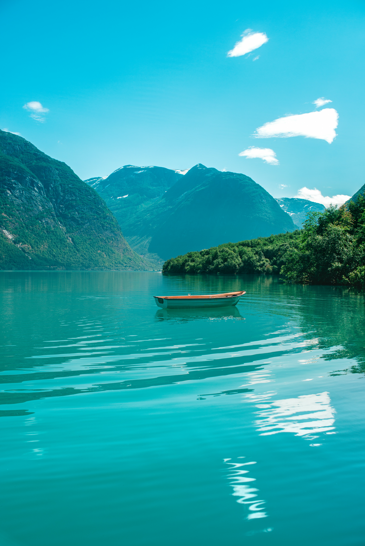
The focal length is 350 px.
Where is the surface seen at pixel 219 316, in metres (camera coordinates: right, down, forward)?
(3.41, 4.03, 32.06)

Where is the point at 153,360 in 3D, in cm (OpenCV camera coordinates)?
(-137, 408, 1611)

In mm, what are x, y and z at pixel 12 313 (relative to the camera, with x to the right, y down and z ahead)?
(-15655, 3729, 31953)

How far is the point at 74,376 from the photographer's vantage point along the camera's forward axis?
13.4 metres

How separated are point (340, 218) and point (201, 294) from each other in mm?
50188

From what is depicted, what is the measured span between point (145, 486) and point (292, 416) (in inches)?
193

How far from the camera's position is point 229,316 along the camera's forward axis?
104ft

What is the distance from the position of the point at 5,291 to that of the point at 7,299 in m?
14.4

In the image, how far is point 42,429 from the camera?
29.0 ft

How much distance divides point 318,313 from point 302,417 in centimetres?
2495

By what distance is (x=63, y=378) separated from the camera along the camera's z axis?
1319 centimetres

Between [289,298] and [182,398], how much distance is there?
125 ft

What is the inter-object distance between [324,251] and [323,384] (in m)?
61.9

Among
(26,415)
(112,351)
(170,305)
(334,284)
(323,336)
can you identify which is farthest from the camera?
(334,284)

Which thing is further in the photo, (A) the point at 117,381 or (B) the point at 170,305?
(B) the point at 170,305

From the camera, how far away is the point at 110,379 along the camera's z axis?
13.1m

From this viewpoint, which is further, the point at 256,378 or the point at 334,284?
the point at 334,284

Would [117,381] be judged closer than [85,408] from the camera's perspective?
No

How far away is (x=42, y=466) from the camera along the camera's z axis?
7.11 metres

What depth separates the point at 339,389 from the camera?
12.0 metres

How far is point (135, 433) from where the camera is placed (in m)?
8.55

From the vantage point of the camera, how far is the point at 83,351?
17.9 m

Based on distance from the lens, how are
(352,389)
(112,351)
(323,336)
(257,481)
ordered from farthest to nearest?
(323,336) > (112,351) > (352,389) > (257,481)
